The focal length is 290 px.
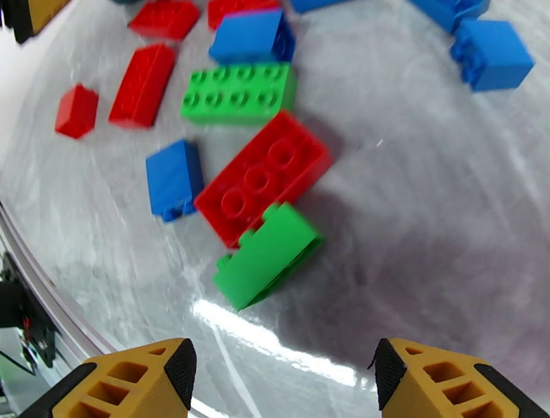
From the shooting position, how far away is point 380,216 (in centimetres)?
13.7

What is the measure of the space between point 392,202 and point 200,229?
0.350 feet

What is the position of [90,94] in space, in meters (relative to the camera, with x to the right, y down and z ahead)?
(-0.178, -0.108, 0.206)

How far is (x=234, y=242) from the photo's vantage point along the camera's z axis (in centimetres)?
13.2

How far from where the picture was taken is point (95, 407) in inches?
1.69

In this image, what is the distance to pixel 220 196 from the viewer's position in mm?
140

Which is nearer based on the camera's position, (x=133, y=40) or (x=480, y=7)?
(x=480, y=7)

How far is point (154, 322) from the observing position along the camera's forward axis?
0.552ft

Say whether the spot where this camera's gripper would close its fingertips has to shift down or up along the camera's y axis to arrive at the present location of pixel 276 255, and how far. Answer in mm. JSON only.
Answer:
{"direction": "up", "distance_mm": 31}

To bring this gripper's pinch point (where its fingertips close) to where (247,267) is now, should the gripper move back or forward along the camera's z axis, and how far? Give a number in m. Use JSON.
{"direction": "forward", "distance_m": 0.030}

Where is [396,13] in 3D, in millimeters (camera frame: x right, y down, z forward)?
(75, -129, 144)

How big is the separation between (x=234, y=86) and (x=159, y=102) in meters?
0.077

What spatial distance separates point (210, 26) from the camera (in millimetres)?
155

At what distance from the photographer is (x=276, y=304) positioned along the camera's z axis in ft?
0.481

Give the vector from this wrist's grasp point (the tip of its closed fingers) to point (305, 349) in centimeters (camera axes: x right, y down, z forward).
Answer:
(1.0, 2.3, 4.9)

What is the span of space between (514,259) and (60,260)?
0.351 m

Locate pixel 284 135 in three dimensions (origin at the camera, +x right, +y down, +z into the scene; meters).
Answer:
(0.001, -0.035, 0.135)

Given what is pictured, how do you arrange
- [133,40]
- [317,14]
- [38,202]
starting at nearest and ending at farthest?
[317,14]
[133,40]
[38,202]

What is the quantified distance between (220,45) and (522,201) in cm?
18.8

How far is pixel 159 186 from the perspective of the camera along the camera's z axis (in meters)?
0.159

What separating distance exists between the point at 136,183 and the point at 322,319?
15.1 cm

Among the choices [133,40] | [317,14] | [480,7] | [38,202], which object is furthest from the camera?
[38,202]

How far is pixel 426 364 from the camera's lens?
68 millimetres

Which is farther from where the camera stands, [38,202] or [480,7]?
[38,202]

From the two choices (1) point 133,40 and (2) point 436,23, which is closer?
(2) point 436,23

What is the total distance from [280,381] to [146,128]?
0.182 metres

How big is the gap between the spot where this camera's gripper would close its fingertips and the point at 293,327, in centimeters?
5.4
